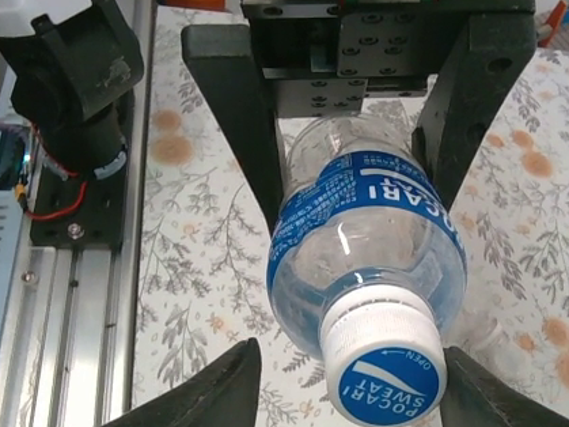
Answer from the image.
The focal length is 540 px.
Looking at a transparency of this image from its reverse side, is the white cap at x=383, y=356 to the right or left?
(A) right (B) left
B
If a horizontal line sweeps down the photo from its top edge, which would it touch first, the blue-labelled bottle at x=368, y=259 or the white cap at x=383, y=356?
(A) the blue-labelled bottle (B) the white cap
A
